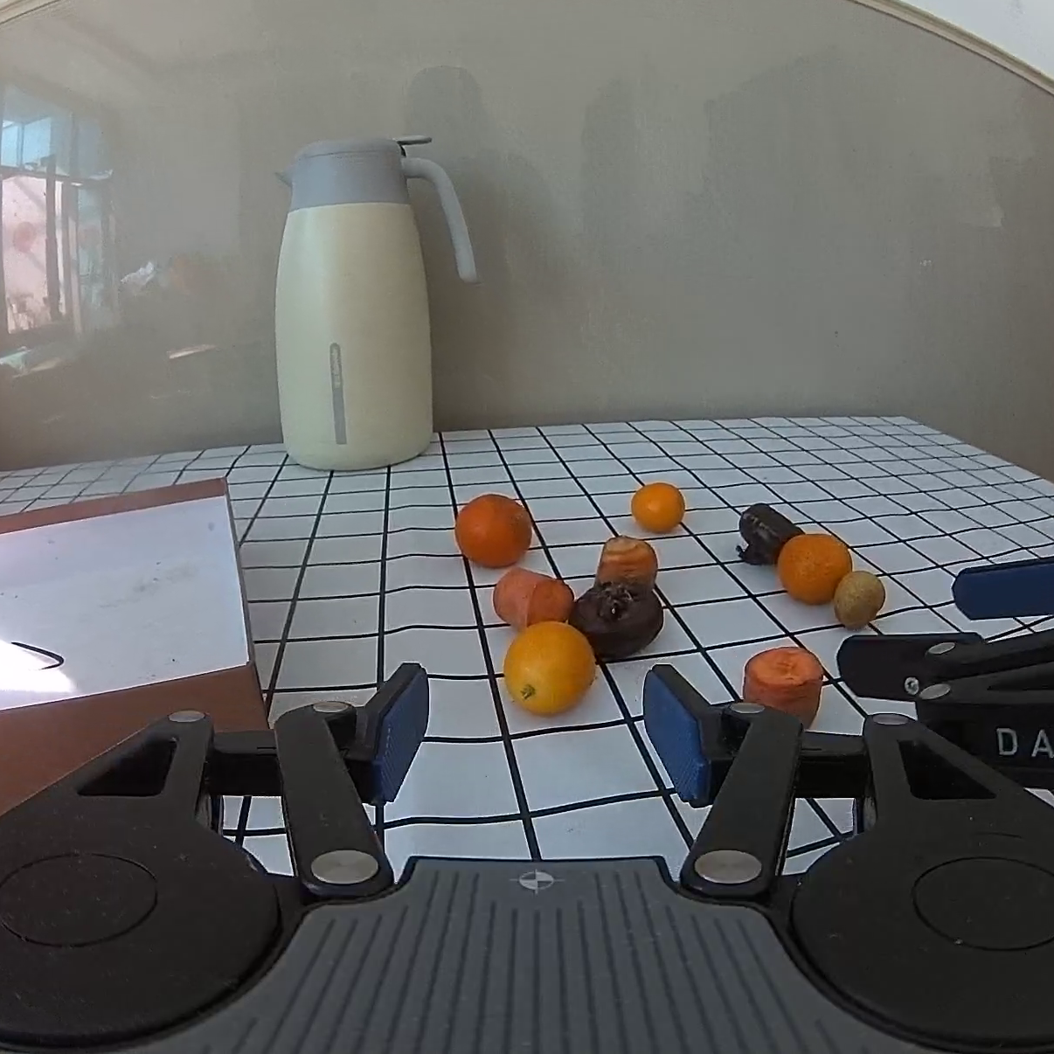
1. in terms of distance from the camera, is the orange fruit at (549,665) farther or closer than the cream thermos jug at (350,282)?
closer
2. is a 7 cm opening between the fingers wide enough for the orange fruit at (549,665)? (Y/N)
Y.
3. If the gripper picked up the cream thermos jug at (350,282), would it bring it closer to the camera or farther from the camera to place it at the box at (1,649)?
closer
4. Starting at the cream thermos jug at (350,282) in the picture, would you move down or up to reach the box at (1,649)?
down
5. To put the box at (1,649) where the orange fruit at (549,665) is, should it go right or left in the photo?
right
6. In comparison with the cream thermos jug at (350,282), is the orange fruit at (549,665) positioned left or right in the photo?
right
7. Hey, in this wrist-cam shot, is the cream thermos jug at (350,282) down or up from the orange fruit at (549,665)?
up
